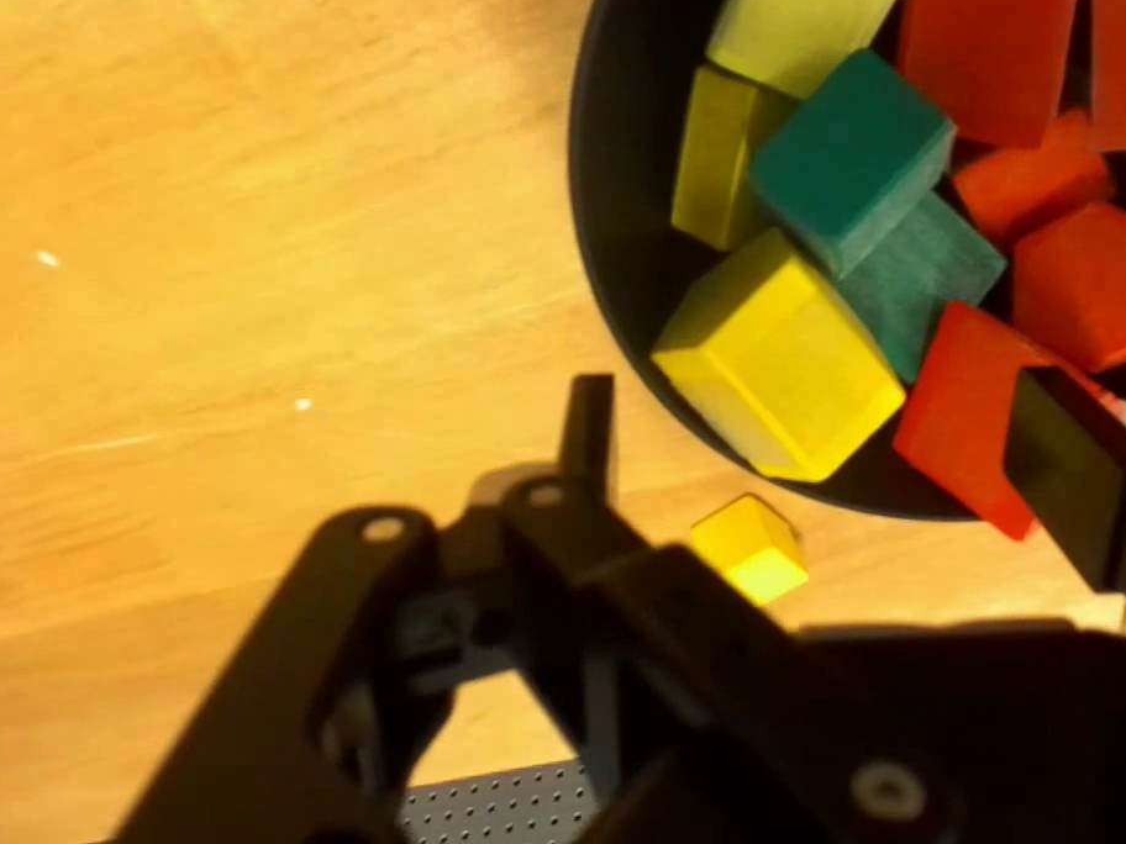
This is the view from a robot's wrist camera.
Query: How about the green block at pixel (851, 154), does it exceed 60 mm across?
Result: No.
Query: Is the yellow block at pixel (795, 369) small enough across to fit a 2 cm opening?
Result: No.
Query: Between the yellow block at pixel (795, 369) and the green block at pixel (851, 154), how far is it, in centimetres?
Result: Between the green block at pixel (851, 154) and the yellow block at pixel (795, 369), the distance is 4.5 cm.
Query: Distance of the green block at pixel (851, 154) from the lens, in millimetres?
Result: The distance from the camera to the green block at pixel (851, 154) is 185 mm.
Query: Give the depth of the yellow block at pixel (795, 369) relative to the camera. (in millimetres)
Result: From where the picture was taken, the yellow block at pixel (795, 369) is about 189 mm away.
